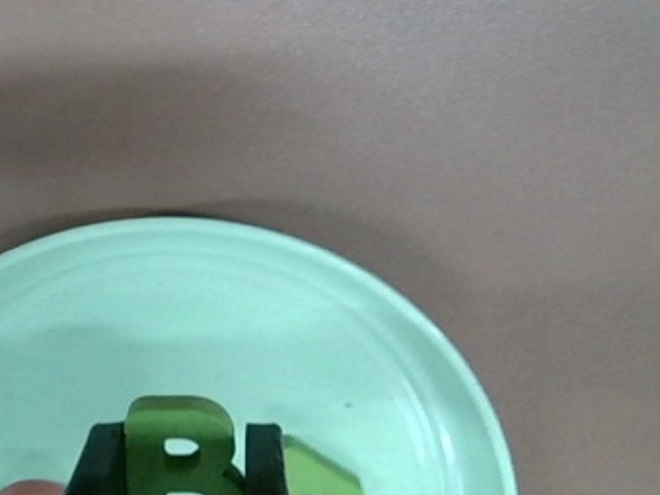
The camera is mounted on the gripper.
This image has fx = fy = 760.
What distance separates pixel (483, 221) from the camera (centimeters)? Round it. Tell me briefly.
That's 23 centimeters.
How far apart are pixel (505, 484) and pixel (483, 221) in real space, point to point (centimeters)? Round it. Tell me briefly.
It's about 7 centimeters.
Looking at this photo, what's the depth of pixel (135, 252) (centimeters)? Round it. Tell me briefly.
Its depth is about 21 centimeters.
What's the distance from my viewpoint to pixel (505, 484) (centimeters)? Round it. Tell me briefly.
The depth is 22 centimeters.
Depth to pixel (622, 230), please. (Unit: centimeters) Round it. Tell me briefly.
Estimated at 24 centimeters.
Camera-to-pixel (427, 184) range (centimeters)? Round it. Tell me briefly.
22 centimeters.
